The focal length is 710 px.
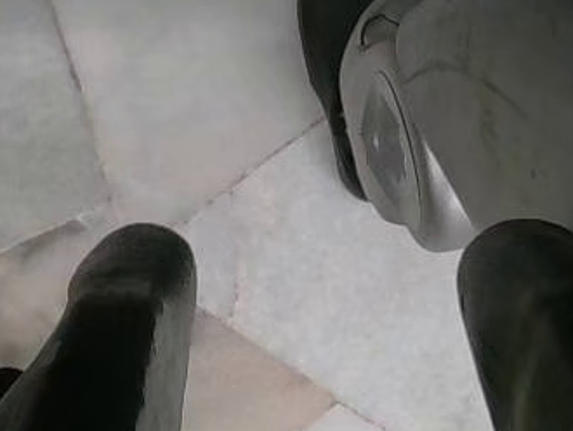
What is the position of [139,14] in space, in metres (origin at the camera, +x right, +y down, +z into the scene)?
(-0.120, -0.163, 0.572)

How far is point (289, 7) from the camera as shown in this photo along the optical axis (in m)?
0.568

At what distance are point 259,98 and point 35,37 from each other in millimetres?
193

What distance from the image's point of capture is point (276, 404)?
65.9cm

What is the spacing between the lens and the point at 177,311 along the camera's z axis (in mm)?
103

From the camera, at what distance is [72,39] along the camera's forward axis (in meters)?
0.578

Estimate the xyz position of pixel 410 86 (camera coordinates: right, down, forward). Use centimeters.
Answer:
(3.9, -4.0, 21.9)

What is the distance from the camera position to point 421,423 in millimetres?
654

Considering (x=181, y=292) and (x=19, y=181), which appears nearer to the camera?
(x=181, y=292)

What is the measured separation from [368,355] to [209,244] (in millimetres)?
178

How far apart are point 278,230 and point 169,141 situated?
121 mm

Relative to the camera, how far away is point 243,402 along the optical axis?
0.661 meters

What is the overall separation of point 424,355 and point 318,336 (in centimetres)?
9.8

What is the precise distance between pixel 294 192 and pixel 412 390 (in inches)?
8.51

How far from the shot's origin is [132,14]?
0.572 metres

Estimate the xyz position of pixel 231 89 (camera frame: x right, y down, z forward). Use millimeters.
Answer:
(-46, -104, 585)

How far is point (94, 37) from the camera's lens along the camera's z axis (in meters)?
0.578

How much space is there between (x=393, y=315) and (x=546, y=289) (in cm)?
55.7

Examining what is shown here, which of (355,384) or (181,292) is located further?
(355,384)

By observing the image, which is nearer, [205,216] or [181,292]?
[181,292]

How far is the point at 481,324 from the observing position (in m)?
0.090
